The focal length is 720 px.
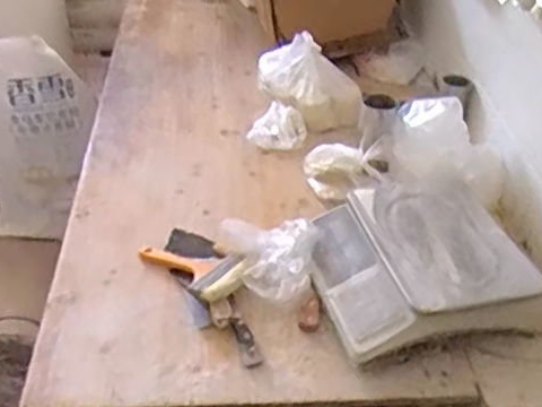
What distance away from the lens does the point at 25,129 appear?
2.115m

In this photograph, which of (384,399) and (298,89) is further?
(298,89)

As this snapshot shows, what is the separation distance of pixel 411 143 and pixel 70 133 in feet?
3.872

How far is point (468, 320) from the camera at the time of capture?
1.038 m

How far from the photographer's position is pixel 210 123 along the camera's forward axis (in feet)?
5.520

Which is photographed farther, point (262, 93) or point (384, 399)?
point (262, 93)

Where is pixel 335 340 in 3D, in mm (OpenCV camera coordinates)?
(99, 209, 1091)

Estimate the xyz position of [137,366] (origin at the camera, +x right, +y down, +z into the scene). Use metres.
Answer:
(-0.195, 0.238, 1.057)

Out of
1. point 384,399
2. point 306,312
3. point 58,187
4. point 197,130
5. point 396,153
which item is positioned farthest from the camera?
point 58,187

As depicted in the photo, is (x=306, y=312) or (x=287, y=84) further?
(x=287, y=84)

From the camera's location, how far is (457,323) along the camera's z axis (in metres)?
1.038

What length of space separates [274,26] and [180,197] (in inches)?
29.69

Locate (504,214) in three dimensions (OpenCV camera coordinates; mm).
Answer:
(443, 20, 1353)

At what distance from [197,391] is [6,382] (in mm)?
577

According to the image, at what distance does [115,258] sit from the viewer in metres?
1.238

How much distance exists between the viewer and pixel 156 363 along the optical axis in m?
1.060

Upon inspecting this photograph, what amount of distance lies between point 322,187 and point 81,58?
145.7 cm

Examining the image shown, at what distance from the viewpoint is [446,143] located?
1.397 m

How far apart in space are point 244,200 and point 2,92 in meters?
1.143

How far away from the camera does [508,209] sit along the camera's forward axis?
1.347m

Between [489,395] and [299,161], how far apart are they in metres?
0.677

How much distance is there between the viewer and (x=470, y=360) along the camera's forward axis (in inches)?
42.59

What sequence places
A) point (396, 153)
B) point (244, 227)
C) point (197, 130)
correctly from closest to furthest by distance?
point (244, 227), point (396, 153), point (197, 130)
